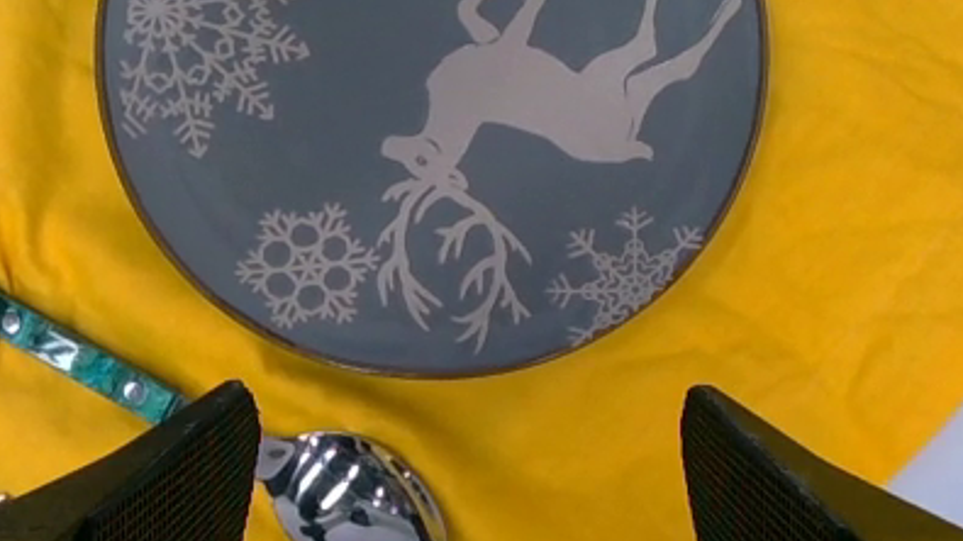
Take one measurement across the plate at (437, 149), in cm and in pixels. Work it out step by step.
Real span ≈ 21.0 cm
Edge pixels: (101, 53), (764, 53)
Span in pixels = 764 - 101 = 663 px
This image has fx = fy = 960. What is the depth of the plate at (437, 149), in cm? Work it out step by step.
Depth = focal length × real span / span in pixels = 960 × 21.0 / 663 = 30.4 cm
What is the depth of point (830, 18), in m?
0.32
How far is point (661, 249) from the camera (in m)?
0.30
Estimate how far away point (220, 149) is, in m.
0.31
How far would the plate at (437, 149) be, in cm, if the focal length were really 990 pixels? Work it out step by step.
Depth = focal length × real span / span in pixels = 990 × 21.0 / 663 = 31.4 cm
